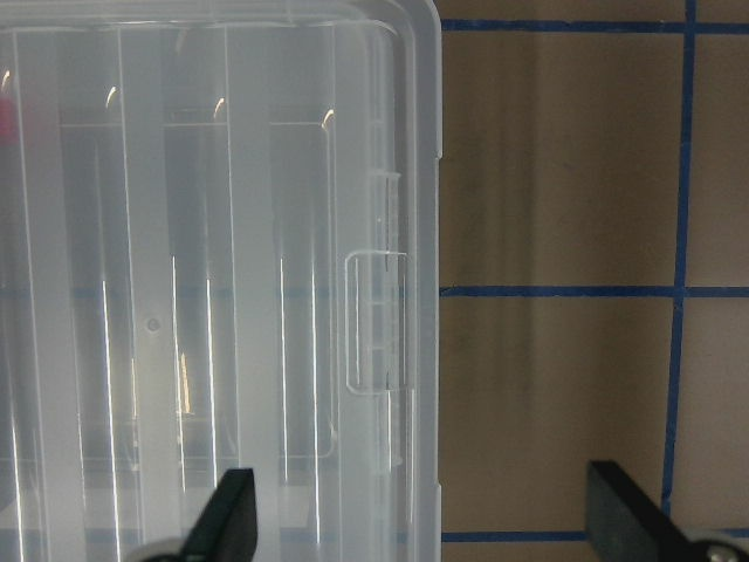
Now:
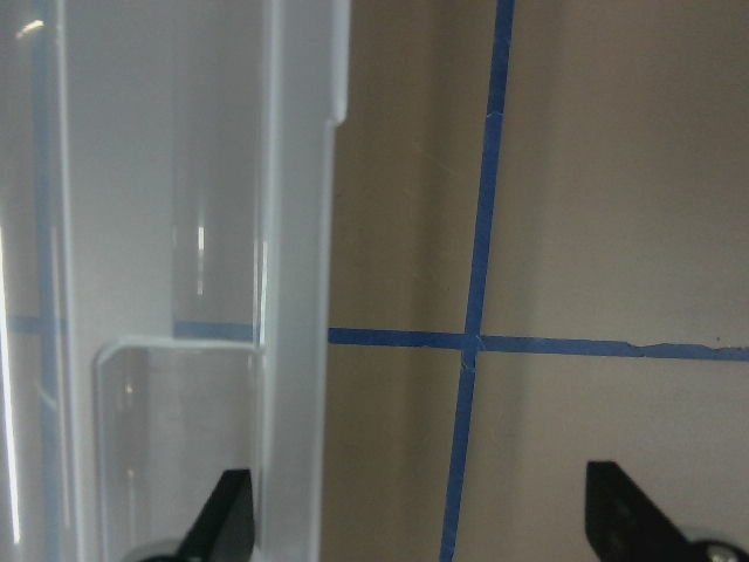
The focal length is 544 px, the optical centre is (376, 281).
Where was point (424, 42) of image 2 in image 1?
[639, 104]
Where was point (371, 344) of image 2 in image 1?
[613, 296]
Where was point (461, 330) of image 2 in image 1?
[672, 284]
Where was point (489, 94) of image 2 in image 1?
[682, 131]
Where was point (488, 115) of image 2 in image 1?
[682, 144]
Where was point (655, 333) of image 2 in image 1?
out of view
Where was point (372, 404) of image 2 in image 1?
[615, 337]
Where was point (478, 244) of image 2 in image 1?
[680, 226]
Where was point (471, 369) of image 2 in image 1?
[679, 310]
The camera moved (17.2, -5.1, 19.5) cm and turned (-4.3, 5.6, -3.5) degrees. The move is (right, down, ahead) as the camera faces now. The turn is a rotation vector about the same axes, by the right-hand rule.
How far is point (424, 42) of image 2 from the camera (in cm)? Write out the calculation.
Same point in image 1: (639, 104)
Lens distortion: small
Without the rotation = (639, 104) rotated by (4.3, -5.6, 3.5) degrees = (593, 81)
Disparity in x = 593 - 424 = 169 px
Pixels from centre = 593 - 376 = 217 px
Depth = (focal length * move right - pixels from centre * move ahead) / disparity = (544 * 17.2 - 217 * 19.5) / 169 = (9356.8 - 4231.5) / 169 = 5125.3 / 169 = 30.3 cm
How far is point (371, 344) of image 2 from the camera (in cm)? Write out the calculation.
Same point in image 1: (613, 296)
Lens distortion: small
Without the rotation = (613, 296) rotated by (4.3, -5.6, 3.5) degrees = (552, 268)
Disparity in x = 552 - 371 = 181 px
Pixels from centre = 552 - 376 = 176 px
Depth = (focal length * move right - pixels from centre * move ahead) / disparity = (544 * 17.2 - 176 * 19.5) / 181 = (9356.8 - 3432) / 181 = 5924.8 / 181 = 32.7 cm
